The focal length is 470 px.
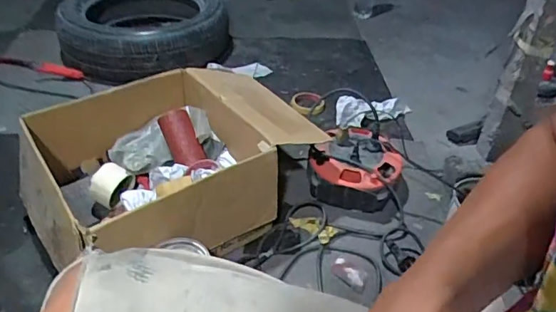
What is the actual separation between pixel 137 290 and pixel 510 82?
0.804 meters

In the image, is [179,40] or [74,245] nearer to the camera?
[74,245]

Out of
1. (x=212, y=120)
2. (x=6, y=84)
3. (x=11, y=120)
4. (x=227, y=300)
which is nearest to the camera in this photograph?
(x=227, y=300)

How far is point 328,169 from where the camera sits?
989 millimetres

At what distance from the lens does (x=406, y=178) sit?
1058 mm

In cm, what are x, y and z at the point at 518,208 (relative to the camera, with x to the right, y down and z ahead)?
(15.8, 3.4, 30.8)

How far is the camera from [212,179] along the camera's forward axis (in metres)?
0.744

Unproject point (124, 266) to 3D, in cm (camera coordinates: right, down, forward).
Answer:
(-10.9, 7.9, 33.4)

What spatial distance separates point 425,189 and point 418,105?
343mm

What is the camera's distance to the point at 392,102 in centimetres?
125.1

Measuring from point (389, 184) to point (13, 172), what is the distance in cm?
85.2

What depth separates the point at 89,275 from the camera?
0.322 metres

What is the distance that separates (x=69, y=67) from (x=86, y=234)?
0.927 meters

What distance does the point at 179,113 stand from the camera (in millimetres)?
1001

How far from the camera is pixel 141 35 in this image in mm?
1261

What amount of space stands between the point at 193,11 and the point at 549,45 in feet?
3.741

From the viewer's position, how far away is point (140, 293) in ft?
1.044

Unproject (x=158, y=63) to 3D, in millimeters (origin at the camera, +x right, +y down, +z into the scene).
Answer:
(-345, -268, 1359)

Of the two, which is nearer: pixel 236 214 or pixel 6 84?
pixel 236 214

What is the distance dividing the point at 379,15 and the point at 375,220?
1050 millimetres

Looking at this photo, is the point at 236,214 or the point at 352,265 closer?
the point at 236,214

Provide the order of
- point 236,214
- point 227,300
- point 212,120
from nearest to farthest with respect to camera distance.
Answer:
point 227,300 < point 236,214 < point 212,120

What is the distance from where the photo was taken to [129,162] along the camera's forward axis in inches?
36.37
